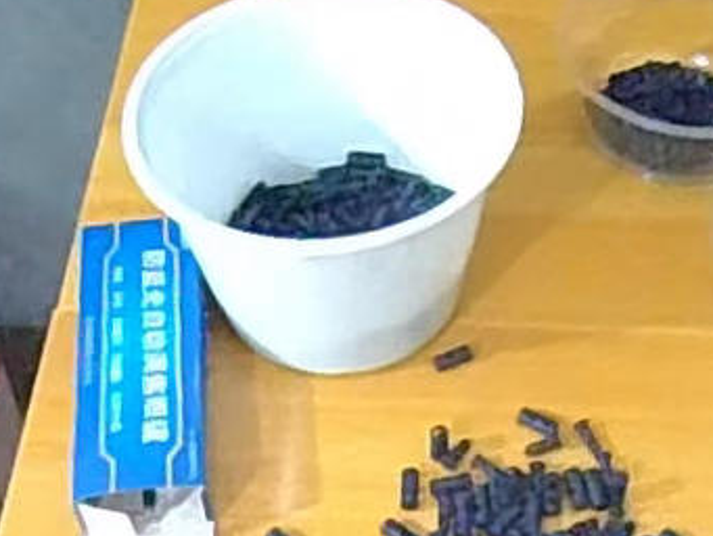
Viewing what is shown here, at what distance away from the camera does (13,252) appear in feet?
3.405

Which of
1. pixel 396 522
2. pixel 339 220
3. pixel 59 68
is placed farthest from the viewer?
pixel 59 68

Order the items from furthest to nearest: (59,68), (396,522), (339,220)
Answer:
(59,68), (339,220), (396,522)

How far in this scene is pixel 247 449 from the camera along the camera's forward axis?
585mm

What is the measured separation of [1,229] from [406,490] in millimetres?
562

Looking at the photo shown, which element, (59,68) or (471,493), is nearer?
(471,493)

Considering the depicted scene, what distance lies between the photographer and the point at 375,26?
24.01 inches

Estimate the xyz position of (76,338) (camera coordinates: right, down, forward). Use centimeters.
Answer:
(-12.8, 3.2, 59.4)

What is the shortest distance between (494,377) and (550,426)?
0.036m

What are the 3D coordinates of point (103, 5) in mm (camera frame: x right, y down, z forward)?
(-170, -176, 877)

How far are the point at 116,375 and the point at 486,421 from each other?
16.6cm

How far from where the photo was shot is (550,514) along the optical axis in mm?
553

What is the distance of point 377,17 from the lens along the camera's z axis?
60.7 cm

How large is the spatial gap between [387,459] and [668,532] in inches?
4.82

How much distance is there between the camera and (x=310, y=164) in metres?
0.659

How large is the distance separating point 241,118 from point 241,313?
10.9 cm

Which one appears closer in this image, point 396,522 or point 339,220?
point 396,522

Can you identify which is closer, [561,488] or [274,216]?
[561,488]

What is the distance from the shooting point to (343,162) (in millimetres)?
665

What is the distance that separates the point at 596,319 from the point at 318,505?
165 mm

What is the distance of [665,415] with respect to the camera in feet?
1.928

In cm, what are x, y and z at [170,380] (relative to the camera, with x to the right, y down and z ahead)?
(-8.1, 4.9, 56.6)

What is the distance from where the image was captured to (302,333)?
580 mm
